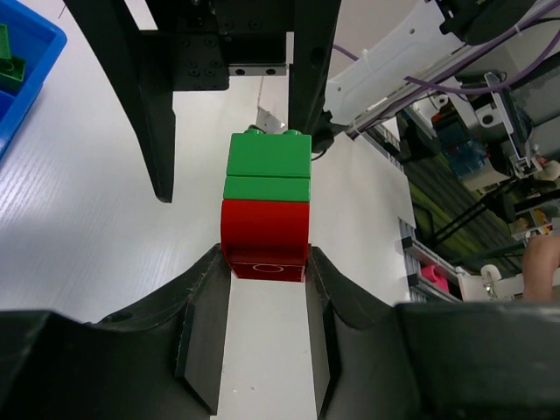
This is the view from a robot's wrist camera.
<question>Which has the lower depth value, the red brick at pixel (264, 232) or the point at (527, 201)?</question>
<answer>The red brick at pixel (264, 232)</answer>
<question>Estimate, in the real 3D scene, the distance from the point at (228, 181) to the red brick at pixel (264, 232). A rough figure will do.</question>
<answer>2 cm</answer>
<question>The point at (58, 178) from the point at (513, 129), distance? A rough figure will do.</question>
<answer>73 cm</answer>
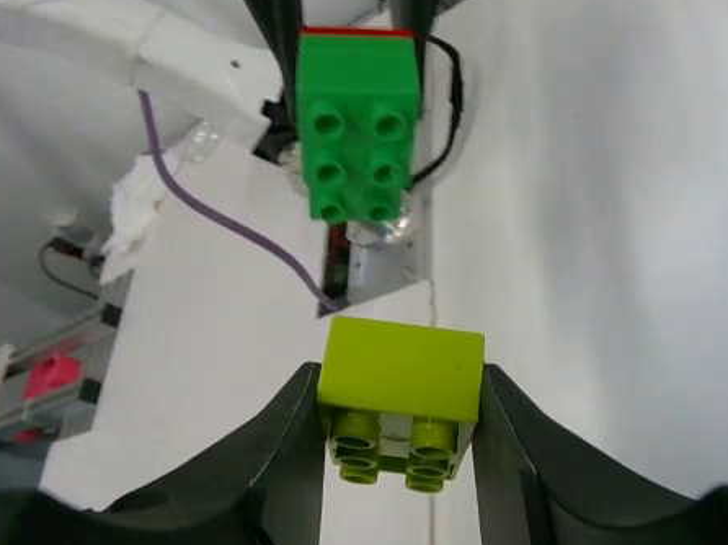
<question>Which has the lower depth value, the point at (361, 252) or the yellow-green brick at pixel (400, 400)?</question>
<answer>The yellow-green brick at pixel (400, 400)</answer>
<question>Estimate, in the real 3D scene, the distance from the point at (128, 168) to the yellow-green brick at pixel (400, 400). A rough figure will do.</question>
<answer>119 cm</answer>
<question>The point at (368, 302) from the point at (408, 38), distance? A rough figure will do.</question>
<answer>40 cm</answer>
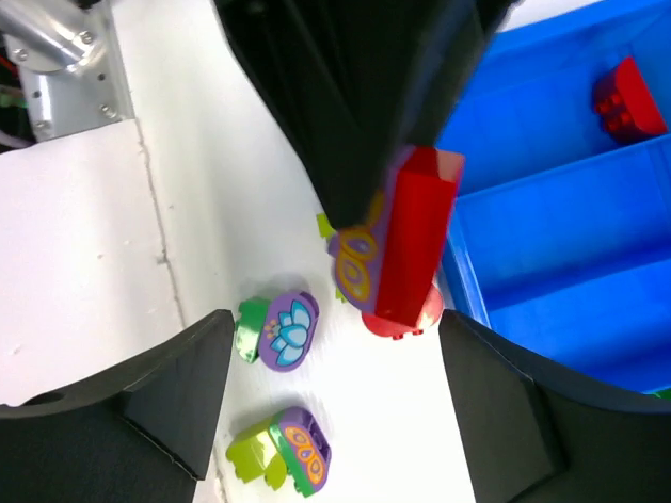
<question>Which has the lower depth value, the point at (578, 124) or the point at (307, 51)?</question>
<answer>The point at (307, 51)</answer>
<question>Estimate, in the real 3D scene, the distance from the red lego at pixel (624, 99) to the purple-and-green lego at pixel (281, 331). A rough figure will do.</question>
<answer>31 cm</answer>
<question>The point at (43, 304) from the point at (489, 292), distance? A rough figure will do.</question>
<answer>38 cm</answer>
